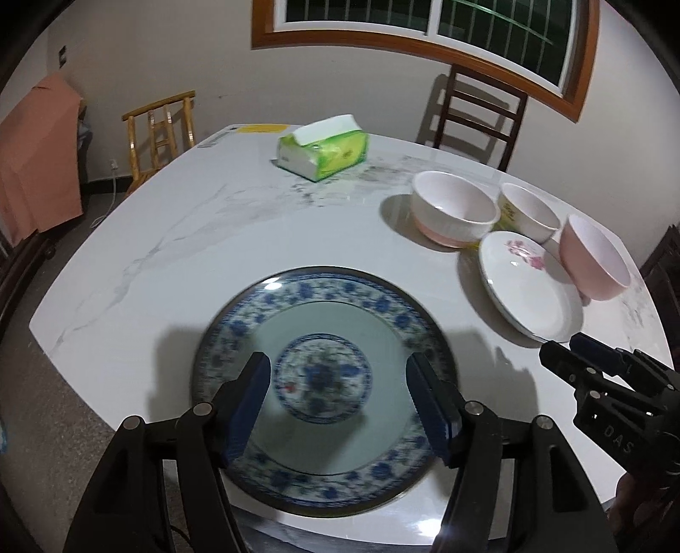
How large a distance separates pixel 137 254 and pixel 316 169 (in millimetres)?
287

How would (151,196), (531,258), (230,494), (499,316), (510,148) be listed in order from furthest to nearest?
(510,148) → (151,196) → (531,258) → (499,316) → (230,494)

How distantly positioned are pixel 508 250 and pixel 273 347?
1.047 feet

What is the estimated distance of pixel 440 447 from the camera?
0.066 m

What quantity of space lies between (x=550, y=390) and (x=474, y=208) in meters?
0.251

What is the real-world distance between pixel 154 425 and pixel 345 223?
29.8cm

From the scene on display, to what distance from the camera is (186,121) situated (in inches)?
35.91

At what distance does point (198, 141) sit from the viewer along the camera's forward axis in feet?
3.715

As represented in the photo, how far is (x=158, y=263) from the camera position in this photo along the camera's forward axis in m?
0.265

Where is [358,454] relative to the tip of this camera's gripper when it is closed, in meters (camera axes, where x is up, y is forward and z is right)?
(-0.078, 0.023, 0.013)

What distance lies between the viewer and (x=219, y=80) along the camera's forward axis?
2.859ft

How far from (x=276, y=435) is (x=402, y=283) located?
0.617 ft

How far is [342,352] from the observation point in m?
0.203

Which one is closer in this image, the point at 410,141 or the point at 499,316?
the point at 499,316

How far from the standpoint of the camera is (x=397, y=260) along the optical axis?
11.33 inches

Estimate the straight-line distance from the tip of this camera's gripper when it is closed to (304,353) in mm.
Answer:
77

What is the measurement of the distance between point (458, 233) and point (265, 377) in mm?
249

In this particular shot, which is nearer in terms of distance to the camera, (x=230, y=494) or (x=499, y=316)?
(x=230, y=494)

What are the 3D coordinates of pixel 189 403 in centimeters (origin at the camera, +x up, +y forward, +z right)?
(-9.4, 17.3, -12.2)

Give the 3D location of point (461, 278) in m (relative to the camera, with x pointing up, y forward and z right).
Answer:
(0.012, 0.279, 0.141)

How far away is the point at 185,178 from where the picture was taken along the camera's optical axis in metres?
0.394

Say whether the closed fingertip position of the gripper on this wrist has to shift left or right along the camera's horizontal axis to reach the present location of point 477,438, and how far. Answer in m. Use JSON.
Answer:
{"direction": "right", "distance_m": 0.040}

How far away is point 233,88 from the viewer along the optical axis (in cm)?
90.9

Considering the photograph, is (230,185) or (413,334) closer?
(413,334)

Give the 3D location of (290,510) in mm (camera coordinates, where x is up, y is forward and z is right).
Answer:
(-130, 111, -29)

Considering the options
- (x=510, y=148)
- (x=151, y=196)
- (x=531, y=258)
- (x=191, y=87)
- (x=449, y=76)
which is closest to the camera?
(x=531, y=258)

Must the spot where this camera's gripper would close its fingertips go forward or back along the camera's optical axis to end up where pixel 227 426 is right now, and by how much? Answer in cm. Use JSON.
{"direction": "back", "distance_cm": 6.4}
